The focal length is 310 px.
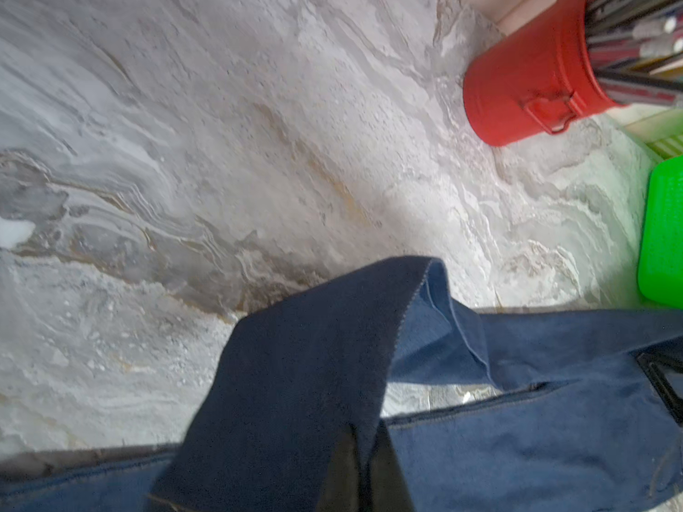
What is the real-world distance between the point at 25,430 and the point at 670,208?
0.713 meters

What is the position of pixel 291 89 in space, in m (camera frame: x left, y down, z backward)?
(0.038, -0.122, -0.249)

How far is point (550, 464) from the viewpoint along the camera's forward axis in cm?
37.2

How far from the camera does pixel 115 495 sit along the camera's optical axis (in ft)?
0.694

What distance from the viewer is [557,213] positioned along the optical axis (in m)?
0.371

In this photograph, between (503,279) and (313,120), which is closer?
(313,120)

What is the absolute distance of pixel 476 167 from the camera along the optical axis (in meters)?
0.319

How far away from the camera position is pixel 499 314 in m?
0.337

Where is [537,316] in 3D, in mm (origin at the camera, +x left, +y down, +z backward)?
(-238, 69, -356)

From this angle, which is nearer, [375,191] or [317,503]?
[317,503]

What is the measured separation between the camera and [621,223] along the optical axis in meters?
0.425

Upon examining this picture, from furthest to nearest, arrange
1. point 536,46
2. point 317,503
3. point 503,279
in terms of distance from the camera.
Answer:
1. point 503,279
2. point 536,46
3. point 317,503

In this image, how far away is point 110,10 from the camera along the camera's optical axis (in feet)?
0.680

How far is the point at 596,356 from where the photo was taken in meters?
0.361

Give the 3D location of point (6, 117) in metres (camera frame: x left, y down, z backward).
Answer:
(0.190, -0.074, -0.192)

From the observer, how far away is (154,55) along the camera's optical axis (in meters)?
0.216

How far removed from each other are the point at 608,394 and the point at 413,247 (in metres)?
0.390

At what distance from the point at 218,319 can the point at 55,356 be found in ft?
0.303

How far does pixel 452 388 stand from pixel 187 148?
12.37 inches

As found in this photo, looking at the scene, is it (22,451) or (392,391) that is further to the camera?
(392,391)

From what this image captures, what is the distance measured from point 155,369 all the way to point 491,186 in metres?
0.342

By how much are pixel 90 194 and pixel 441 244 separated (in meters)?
0.277

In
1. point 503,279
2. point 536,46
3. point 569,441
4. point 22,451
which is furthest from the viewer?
point 569,441
